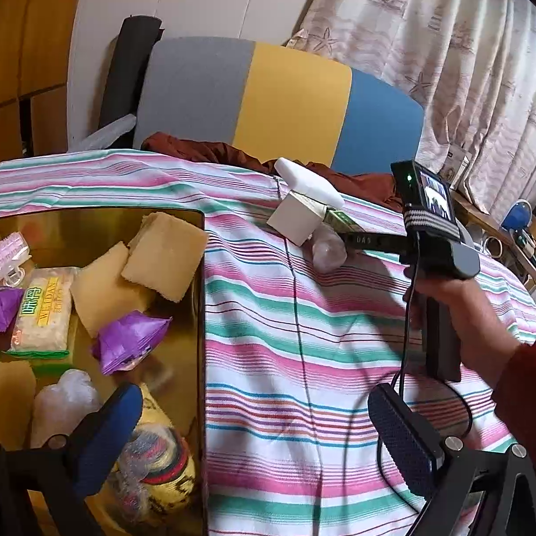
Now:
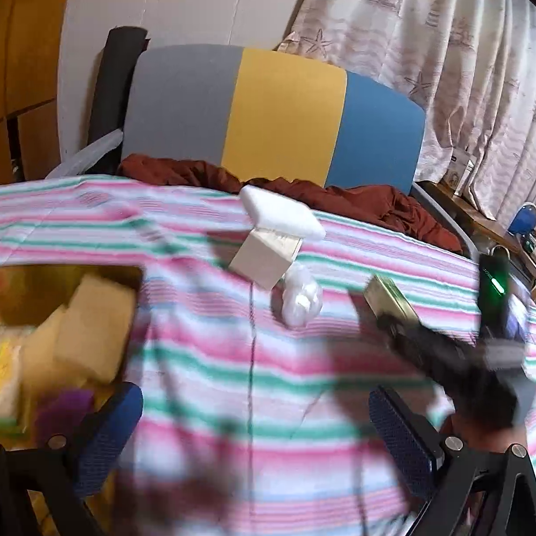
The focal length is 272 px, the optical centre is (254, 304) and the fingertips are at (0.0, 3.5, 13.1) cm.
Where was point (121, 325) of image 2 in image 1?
[196, 252]
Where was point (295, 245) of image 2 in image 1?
[322, 209]
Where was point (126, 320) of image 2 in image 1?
[200, 249]
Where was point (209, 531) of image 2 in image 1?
[277, 437]
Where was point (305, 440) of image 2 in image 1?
[345, 360]
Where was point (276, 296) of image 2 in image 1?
[306, 250]
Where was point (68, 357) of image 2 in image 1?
[137, 280]
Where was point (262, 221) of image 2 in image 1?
[298, 185]
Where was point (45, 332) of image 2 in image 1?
[103, 265]
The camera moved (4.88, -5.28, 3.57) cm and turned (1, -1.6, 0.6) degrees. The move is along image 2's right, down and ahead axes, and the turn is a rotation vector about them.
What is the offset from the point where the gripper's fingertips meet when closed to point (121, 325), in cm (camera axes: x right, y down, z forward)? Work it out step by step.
Same point in image 1: (196, 252)
Lens distortion: too large to triangulate
Depth by eye ≈ 15.5 cm
Right of the camera ≈ -8.2 cm
Down from the camera ≈ 1.3 cm
From the fingertips = (right, down, depth) − fingertips = (-8.2, 1.3, 15.5) − (0.0, 3.5, 13.1) = (-8.2, -2.2, 2.4) cm
Between the fingers? no
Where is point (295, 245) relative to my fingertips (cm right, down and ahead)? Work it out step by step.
Same point in image 1: (322, 209)
Lens distortion: too large to triangulate
Depth by eye ≈ 27.9 cm
Right of the camera ≈ 4.3 cm
Down from the camera ≈ -6.2 cm
From the fingertips = (right, down, depth) − fingertips = (4.3, -6.2, 27.9) − (0.0, 3.5, 13.1) = (4.3, -9.7, 14.8) cm
Between the fingers? no
